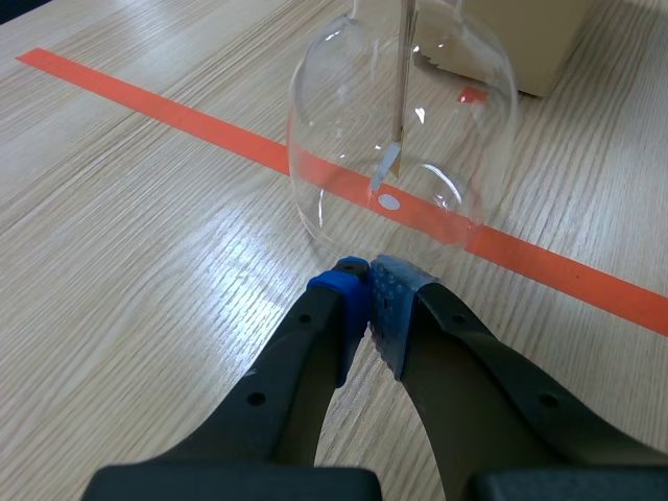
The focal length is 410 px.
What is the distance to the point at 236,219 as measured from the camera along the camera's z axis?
21.1 centimetres

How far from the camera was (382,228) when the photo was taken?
205mm

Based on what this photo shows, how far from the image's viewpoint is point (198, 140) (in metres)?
0.246

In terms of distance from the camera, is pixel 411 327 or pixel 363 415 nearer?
pixel 411 327

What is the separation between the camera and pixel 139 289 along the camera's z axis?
0.189m

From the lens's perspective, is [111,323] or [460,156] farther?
[460,156]

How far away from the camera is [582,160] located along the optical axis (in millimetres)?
232

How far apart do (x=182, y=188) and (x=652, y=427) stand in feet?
0.780

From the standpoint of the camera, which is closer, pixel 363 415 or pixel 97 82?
pixel 363 415

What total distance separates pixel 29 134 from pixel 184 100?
0.097 m

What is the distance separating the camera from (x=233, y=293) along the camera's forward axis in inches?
7.35

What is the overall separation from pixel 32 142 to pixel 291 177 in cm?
16.7

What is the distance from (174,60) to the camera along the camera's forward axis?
0.299m

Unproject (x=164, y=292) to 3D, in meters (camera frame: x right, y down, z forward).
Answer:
(-0.079, 0.016, 0.188)

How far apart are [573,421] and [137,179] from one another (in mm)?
233

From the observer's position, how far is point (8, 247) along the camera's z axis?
20.4cm

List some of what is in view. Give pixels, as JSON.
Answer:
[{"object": "small leaf", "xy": [386, 167]}, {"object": "thin rod", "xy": [402, 74]}]

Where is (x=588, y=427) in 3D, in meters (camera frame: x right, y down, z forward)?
(0.043, 0.029, 0.070)
